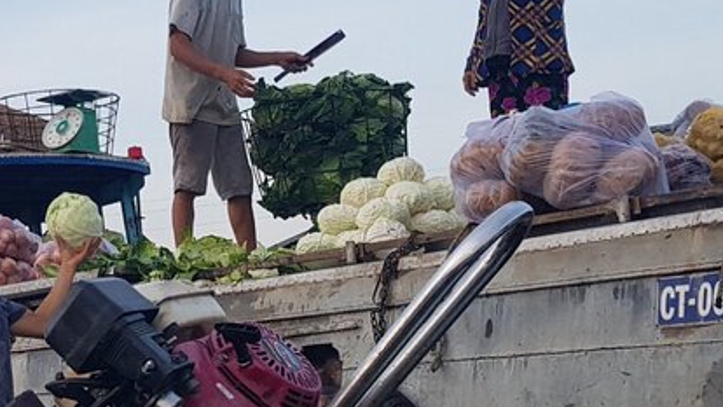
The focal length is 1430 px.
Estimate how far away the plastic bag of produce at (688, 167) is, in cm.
601.6
